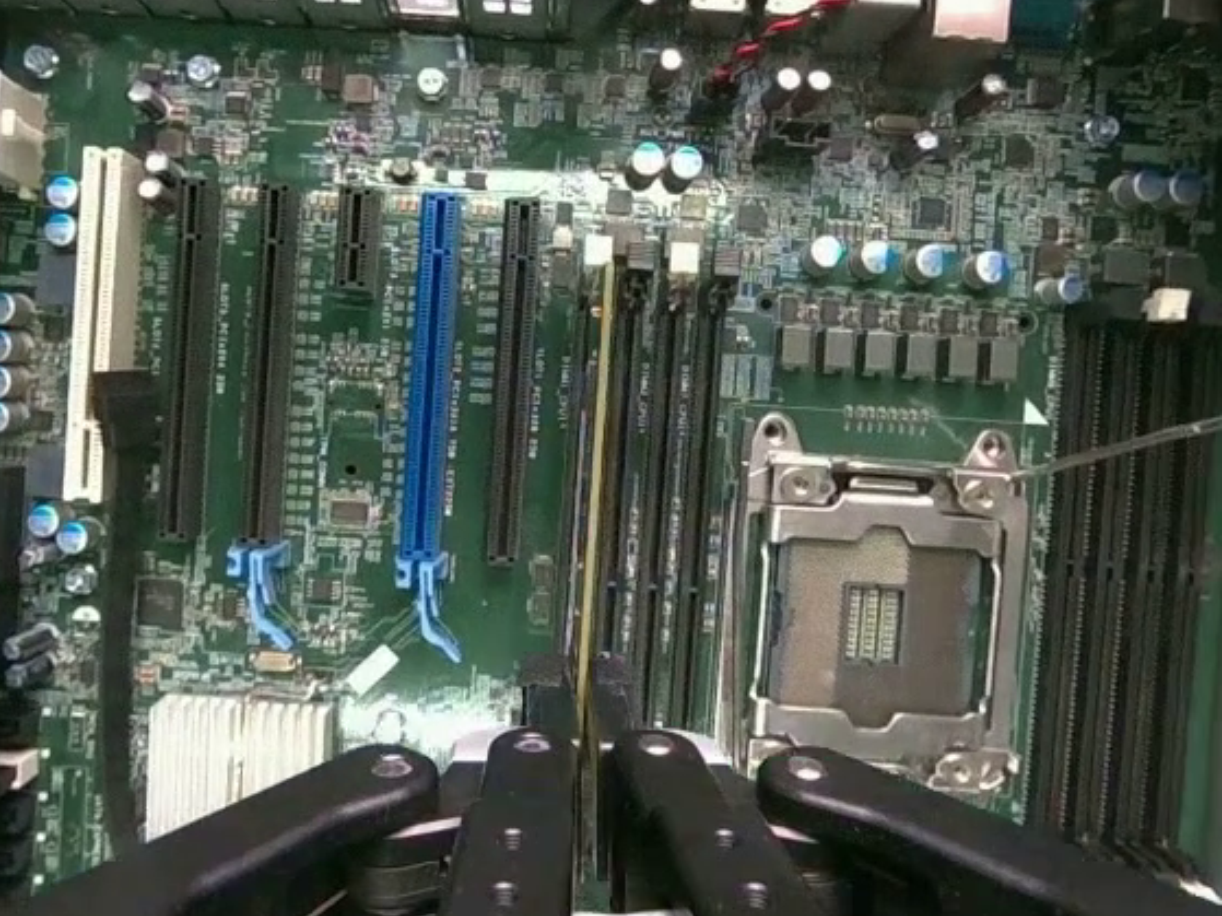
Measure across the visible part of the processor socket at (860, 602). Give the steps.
True span ≈ 6.9 cm
Endpoints: (757, 598), (1021, 609)
Apparent span = sqrt((1021 - 757)^2 + (609 - 598)^2) = 264 px
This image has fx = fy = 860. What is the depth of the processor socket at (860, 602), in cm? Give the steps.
Distance = focal length * true span / apparent span = 860 * 6.9 / 264 = 22.5 cm
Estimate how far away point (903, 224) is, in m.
0.220
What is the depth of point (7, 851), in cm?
21.8
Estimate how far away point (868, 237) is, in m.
0.220
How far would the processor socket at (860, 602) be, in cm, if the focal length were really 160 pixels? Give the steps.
Distance = focal length * true span / apparent span = 160 * 6.9 / 264 = 4.2 cm
